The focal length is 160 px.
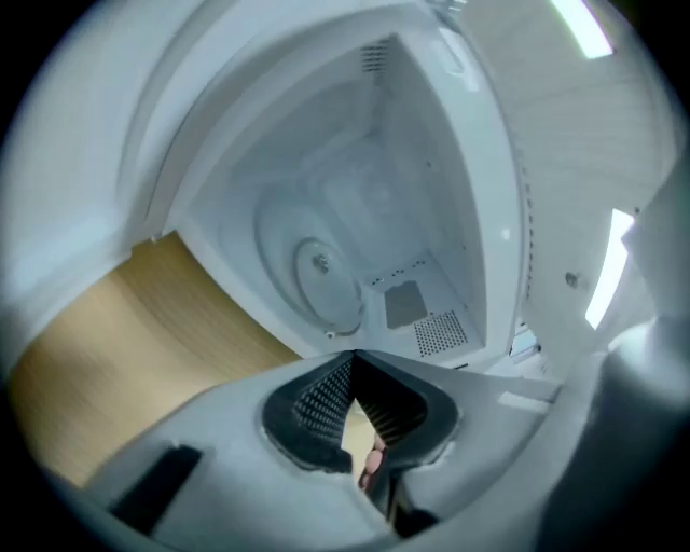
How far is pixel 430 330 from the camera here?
20.9cm

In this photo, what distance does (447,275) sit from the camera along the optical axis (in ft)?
0.832

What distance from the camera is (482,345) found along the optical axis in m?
0.153

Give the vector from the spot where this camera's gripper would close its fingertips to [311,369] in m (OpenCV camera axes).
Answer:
(-0.028, -0.002, -0.030)

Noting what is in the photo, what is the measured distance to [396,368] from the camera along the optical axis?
79 mm

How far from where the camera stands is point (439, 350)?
0.589 feet

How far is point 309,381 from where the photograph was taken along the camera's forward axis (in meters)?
0.070

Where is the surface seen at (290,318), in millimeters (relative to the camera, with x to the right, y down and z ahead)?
(-56, 44, 155)

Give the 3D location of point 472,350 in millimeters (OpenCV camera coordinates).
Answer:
(150, 91, 155)

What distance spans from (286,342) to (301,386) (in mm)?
103

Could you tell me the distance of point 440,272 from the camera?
27.6cm

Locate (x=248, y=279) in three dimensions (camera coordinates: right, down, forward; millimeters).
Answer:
(-85, 4, 128)

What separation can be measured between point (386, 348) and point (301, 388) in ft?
0.622

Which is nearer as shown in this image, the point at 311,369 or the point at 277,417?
the point at 277,417

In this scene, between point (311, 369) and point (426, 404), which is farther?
point (311, 369)

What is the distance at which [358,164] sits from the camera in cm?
27.9

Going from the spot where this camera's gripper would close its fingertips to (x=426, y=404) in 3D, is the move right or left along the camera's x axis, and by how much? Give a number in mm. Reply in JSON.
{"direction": "right", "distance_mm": 24}

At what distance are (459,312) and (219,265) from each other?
0.281 m

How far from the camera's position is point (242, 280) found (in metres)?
0.122

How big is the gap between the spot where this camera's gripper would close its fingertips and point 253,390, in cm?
7.2

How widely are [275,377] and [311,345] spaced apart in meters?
0.097

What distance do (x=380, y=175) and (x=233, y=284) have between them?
0.304 meters
